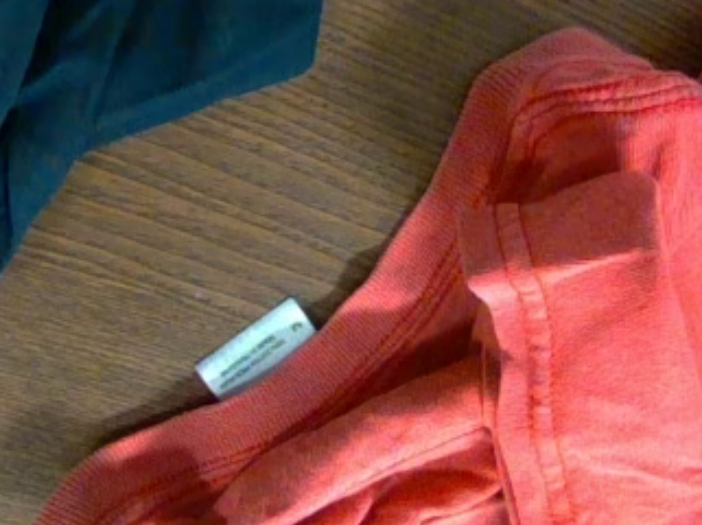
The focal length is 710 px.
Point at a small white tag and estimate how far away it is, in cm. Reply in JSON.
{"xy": [267, 340], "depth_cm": 19.7}
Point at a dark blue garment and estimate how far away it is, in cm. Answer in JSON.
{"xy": [5, 71], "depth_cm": 13.8}
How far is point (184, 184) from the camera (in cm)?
18.2
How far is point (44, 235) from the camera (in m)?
0.179
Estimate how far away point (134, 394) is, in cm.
19.5
